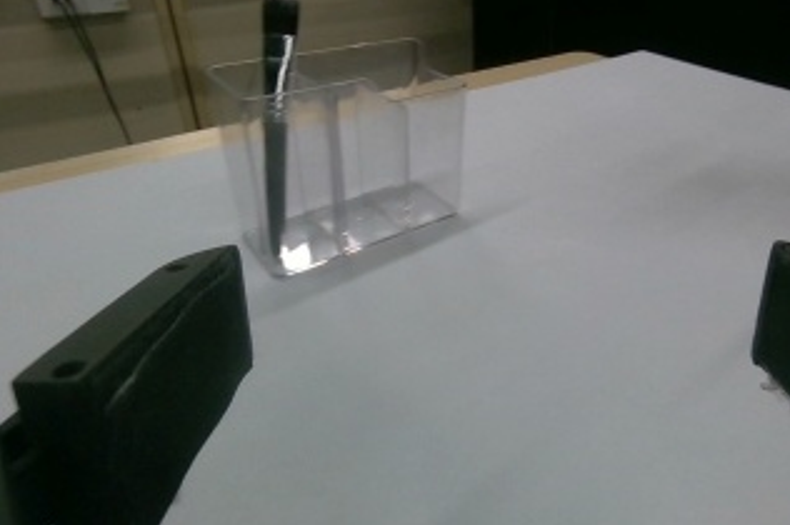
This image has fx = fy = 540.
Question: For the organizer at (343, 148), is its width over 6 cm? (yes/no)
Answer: yes

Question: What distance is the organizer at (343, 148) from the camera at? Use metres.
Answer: about 0.275 m

